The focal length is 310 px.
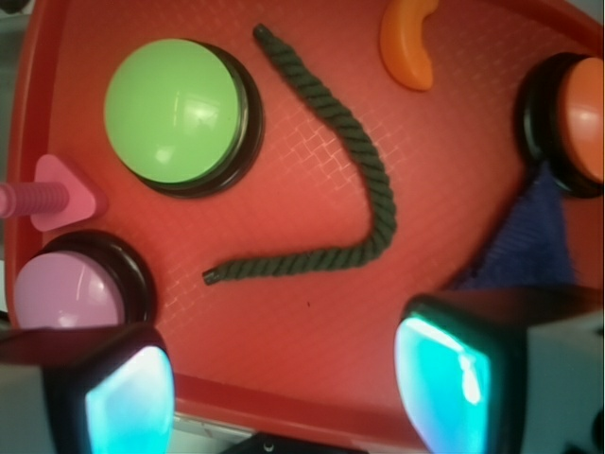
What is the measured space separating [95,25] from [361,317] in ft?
0.792

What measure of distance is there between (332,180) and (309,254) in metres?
0.045

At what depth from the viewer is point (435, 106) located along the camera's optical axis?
6.83 inches

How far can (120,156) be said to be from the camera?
0.502ft

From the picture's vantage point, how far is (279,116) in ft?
0.583

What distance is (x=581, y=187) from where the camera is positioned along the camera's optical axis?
160mm

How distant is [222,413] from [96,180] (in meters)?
0.168

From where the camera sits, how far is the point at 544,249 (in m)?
0.164

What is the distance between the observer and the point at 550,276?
16.8 cm

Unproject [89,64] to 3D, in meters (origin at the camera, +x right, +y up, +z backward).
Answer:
(-0.120, 0.101, -0.178)

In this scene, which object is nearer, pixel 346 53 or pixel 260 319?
pixel 346 53

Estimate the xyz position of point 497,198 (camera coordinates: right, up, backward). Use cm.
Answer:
(12.4, 2.0, -17.8)

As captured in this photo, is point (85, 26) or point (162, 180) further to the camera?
point (85, 26)

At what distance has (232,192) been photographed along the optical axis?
0.185 metres

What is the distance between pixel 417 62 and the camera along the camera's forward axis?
16.1 centimetres

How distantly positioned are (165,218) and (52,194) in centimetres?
6.3
